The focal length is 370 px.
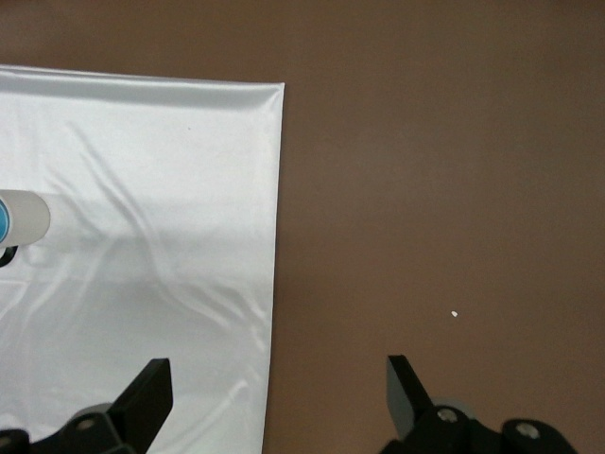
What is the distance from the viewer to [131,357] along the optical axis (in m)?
0.615

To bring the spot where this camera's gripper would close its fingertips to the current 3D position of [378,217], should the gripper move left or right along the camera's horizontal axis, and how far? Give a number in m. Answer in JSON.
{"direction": "right", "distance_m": 0.130}

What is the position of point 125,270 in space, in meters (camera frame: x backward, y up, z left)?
(-0.604, -0.070, 0.298)

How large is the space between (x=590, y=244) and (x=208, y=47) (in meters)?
0.692

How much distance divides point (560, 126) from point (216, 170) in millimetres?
552

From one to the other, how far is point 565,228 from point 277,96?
20.13 inches

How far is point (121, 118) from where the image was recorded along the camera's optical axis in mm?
584

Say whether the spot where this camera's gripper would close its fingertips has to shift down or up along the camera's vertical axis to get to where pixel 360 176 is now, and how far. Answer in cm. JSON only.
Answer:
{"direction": "up", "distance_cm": 14.3}

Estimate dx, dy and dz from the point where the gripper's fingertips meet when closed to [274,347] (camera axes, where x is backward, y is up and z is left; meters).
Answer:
(-0.449, -0.140, 0.040)

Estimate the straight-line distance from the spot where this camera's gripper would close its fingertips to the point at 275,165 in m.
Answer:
0.455

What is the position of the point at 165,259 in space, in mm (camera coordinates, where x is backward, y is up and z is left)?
(-601, -51, 229)

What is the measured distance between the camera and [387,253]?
59.7 centimetres

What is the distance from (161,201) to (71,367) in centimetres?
32.6

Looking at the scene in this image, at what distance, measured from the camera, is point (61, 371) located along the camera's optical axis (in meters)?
0.619

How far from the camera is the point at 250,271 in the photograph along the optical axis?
60.1cm

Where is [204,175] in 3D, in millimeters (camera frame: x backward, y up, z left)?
(-590, 86, 161)

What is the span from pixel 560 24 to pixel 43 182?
86.0 centimetres

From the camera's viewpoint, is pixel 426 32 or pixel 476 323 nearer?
pixel 426 32

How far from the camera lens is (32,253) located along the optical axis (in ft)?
1.980

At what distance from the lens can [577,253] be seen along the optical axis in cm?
59.1

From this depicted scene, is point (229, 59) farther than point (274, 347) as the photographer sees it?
No

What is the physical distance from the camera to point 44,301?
0.609 m

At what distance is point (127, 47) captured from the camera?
1.891 ft

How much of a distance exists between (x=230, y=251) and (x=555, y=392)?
595 millimetres
